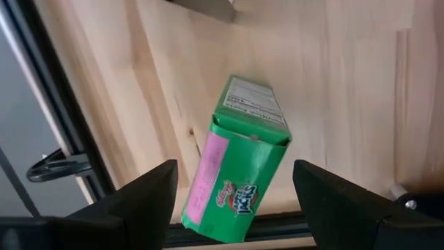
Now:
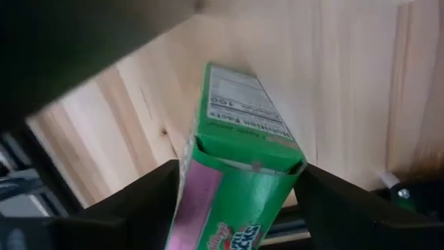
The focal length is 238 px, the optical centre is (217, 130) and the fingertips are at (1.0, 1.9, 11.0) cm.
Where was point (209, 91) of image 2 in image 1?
[228, 91]
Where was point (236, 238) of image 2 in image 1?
[238, 195]
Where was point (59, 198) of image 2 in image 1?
[100, 180]
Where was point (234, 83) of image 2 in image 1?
[249, 90]
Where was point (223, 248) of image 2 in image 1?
[228, 203]
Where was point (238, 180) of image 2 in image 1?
[240, 146]
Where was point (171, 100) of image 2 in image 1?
[198, 104]
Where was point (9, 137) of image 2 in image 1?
[71, 126]
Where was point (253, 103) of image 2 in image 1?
[262, 103]
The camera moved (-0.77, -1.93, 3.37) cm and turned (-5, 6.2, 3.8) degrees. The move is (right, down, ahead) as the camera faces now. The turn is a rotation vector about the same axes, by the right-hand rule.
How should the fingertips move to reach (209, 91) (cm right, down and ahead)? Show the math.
Match in image 1: (228, 91)
Lens distortion: small
Corrected for the turn = (228, 91) rotated by (5, -6.2, -3.8) degrees = (199, 69)
Shift in y = 69 − 91 = -22 px
Pixels from centre = 69 − 130 = -61 px
Depth = (focal length × move down − pixels from centre × move ahead) / shift = (238 × (-1.93) − (-61) × 3.37) / (-22) = (-459.34 − (-205.57)) / (-22) = -253.77 / (-22) = 11.5 cm
Right of the camera = (x − centre x) × depth / focal length = (209 − 217) × 11.5 / 238 = -0.4 cm
Down from the camera = (y − centre y) × depth / focal length = (91 − 130) × 11.5 / 238 = -1.9 cm
From the fingertips = (right, down, depth) − fingertips = (-0.4, -1.9, 11.5) − (1.0, 1.9, 11.0) = (-1.4, -3.8, 0.5) cm
Would closing now pinch that exact spot? no
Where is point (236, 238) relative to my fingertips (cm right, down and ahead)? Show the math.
Match in image 1: (238, 195)
Lens distortion: small
Corrected for the turn = (238, 195) rotated by (5, -6.2, -3.8) degrees = (216, 172)
Shift in y = 172 − 238 = -66 px
Pixels from centre = 172 − 130 = 42 px
Depth = (focal length × move down − pixels from centre × move ahead) / shift = (238 × (-1.93) − 42 × 3.37) / (-66) = (-459.34 − 141.54) / (-66) = -600.88 / (-66) = 9.1 cm
Right of the camera = (x − centre x) × depth / focal length = (236 − 217) × 9.1 / 238 = 0.7 cm
Down from the camera = (y − centre y) × depth / focal length = (238 − 130) × 9.1 / 238 = 4.1 cm
From the fingertips = (right, down, depth) − fingertips = (0.7, 4.1, 9.1) − (1.0, 1.9, 11.0) = (-0.3, 2.2, -1.9) cm
Would closing now pinch that exact spot? maybe
